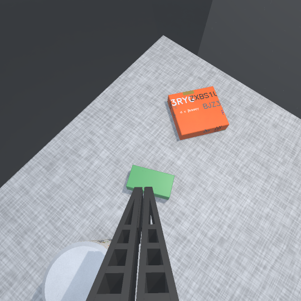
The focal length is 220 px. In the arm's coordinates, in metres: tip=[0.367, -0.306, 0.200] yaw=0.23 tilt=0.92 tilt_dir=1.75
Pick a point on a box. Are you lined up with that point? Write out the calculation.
Box: pixel (197, 112)
Going straight down, the gripper lands at: (146, 219)
Error right in the picture ≈ 0.085 m
Error up in the picture ≈ 0.171 m
Picture right, in the arm's axes = (cos(yaw), sin(yaw)) = (cos(0.23), sin(0.23)) = (0.974, 0.228)
Picture up, in the arm's axes = (-sin(yaw), cos(yaw)) = (-0.228, 0.974)
Move = error right × picture right + error up × picture up = 0.085 × (0.974, 0.228) + 0.171 × (-0.228, 0.974) = (0.044, 0.186) m
Goal = tip + move = (0.367, -0.306) + (0.044, 0.186) = (0.411, -0.120) m
Length of the move = √(0.044² + 0.186²) = 0.191 m
Lined up (within 0.02 m)? 0.191 ≥ 0.02, so no
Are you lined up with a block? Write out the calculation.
Block: pixel (151, 179)
Going straight down, the gripper lands at: (146, 219)
Error right in the picture ≈ 0.007 m
Error up in the picture ≈ 0.056 m
Picture right, in the arm's axes = (cos(yaw), sin(yaw)) = (cos(0.23), sin(0.23)) = (0.974, 0.228)
Picture up, in the arm's axes = (-sin(yaw), cos(yaw)) = (-0.228, 0.974)
Move = error right × picture right + error up × picture up = 0.007 × (0.974, 0.228) + 0.056 × (-0.228, 0.974) = (-0.006, 0.056) m
Goal = tip + move = (0.367, -0.306) + (-0.006, 0.056) = (0.361, -0.250) m
Length of the move = √((-0.006)² + 0.056²) = 0.056 m
Lined up (within 0.02 m)? 0.056 ≥ 0.02, so no
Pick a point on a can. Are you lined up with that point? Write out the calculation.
Can: pixel (74, 271)
Going straight down, the gripper lands at: (146, 219)
Error right in the picture ≈ -0.062 m
Error up in the picture ≈ -0.048 m
Picture right, in the arm's axes = (cos(yaw), sin(yaw)) = (cos(0.23), sin(0.23)) = (0.974, 0.228)
Picture up, in the arm's axes = (-sin(yaw), cos(yaw)) = (-0.228, 0.974)
Move = error right × picture right + error up × picture up = -0.062 × (0.974, 0.228) + (-0.048) × (-0.228, 0.974) = (-0.049, -0.061) m
Goal = tip + move = (0.367, -0.306) + (-0.049, -0.061) = (0.318, -0.367) m
Length of the move = √((-0.049)² + (-0.061)²) = 0.078 m
Lined up (within 0.02 m)? 0.078 ≥ 0.02, so no
